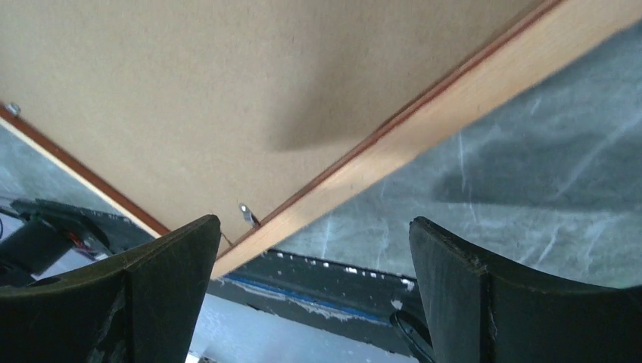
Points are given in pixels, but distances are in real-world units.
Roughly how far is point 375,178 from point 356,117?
0.028m

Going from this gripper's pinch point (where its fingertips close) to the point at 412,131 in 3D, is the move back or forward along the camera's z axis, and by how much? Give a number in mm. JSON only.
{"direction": "back", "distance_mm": 23}

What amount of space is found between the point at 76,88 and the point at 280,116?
0.158 m

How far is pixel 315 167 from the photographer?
6.82 inches

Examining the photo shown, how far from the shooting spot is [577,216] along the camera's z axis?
13.1 centimetres

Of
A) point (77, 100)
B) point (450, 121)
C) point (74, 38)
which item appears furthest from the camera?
point (77, 100)

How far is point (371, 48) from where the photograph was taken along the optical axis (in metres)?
0.118

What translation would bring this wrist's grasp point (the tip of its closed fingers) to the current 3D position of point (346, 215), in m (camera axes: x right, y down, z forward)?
(0.017, 0.002, 0.043)

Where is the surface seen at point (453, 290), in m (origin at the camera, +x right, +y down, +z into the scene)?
(0.037, 0.033, 0.097)

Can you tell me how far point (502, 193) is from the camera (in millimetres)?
139

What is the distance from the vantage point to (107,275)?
7.7 centimetres

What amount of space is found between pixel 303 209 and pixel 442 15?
106 mm

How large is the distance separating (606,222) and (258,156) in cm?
16.2

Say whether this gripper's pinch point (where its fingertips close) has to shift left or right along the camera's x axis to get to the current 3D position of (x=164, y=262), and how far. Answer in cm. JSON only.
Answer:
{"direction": "left", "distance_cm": 4.3}

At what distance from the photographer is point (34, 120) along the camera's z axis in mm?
260

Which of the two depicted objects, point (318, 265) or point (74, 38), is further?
point (318, 265)

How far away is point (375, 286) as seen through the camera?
231 mm

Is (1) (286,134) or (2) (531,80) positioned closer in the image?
(2) (531,80)

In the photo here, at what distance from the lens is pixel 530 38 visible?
93 mm

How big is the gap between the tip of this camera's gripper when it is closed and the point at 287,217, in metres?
0.036

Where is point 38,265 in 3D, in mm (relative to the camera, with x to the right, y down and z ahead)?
(-371, 110, 419)

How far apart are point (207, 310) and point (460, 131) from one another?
1.438 ft

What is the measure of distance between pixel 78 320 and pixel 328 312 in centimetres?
24.1

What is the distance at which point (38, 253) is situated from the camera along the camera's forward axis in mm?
418

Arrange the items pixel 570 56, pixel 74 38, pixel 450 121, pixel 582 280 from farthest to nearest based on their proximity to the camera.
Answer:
1. pixel 74 38
2. pixel 582 280
3. pixel 450 121
4. pixel 570 56

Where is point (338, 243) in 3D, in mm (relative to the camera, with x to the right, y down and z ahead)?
(8, 41, 215)

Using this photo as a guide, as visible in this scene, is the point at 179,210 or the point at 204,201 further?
the point at 179,210
